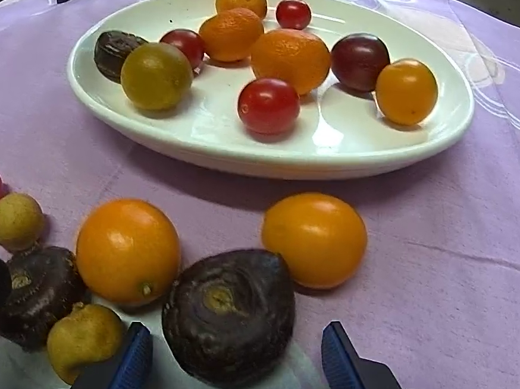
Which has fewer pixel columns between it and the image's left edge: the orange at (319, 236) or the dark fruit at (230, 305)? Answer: The dark fruit
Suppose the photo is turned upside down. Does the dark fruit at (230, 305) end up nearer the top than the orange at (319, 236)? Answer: Yes
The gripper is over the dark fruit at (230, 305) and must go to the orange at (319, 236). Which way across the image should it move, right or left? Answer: Right
